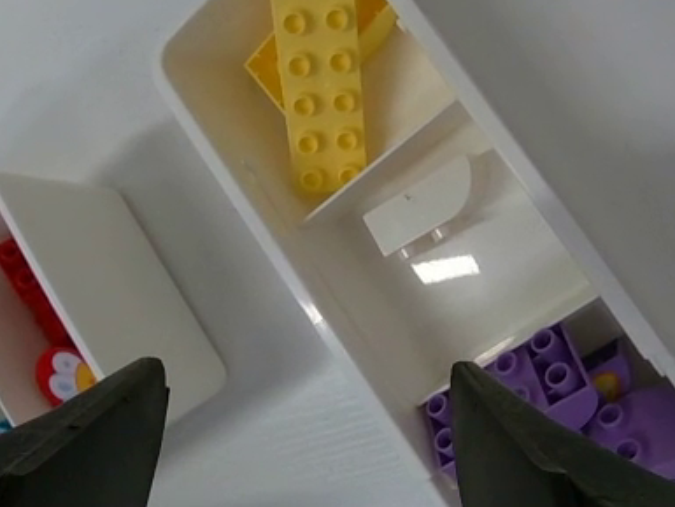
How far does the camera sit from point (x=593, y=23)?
Close to 10.6 inches.

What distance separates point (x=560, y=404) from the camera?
9.1 inches.

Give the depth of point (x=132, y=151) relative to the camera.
Approximately 14.2 inches.

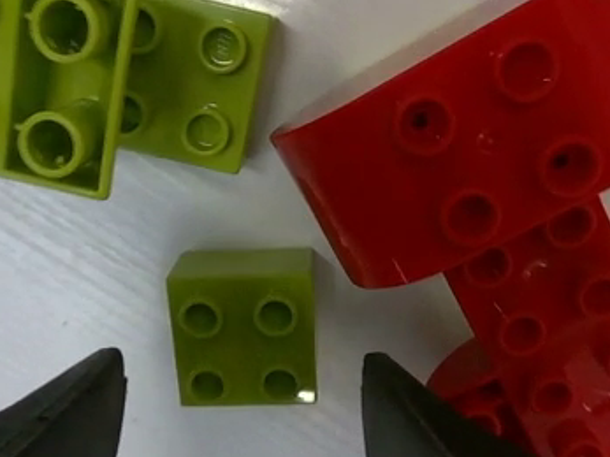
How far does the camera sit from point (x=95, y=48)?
Close to 3.6 inches.

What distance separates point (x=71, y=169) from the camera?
3.8 inches.

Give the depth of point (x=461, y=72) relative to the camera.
Approximately 4.1 inches.

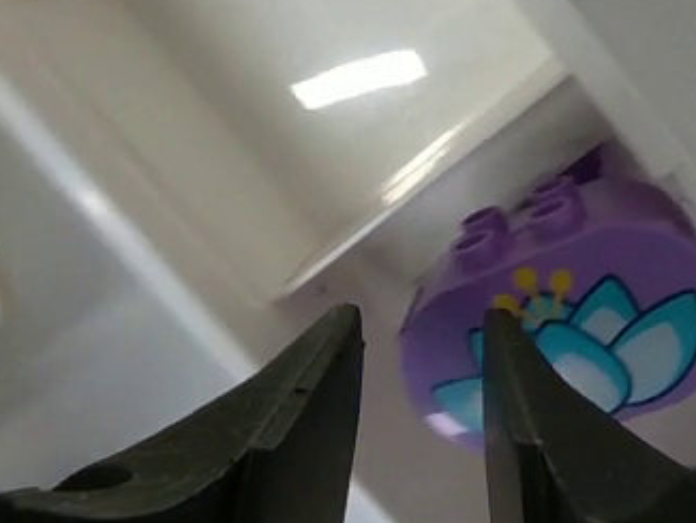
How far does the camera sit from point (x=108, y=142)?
Close to 7.1 inches.

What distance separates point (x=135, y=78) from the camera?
8.0 inches.

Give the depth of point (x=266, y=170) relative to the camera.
Approximately 8.8 inches.

